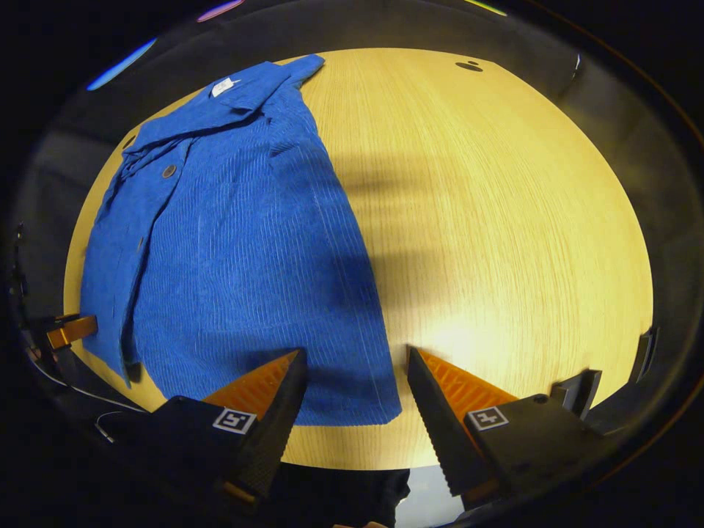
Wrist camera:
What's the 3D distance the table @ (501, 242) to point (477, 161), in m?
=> 0.089 metres
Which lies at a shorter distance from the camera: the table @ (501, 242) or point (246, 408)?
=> Point (246, 408)
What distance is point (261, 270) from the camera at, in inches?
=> 6.0 inches
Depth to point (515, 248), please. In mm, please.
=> 143 millimetres
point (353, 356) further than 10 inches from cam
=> No
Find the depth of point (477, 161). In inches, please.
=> 6.7 inches
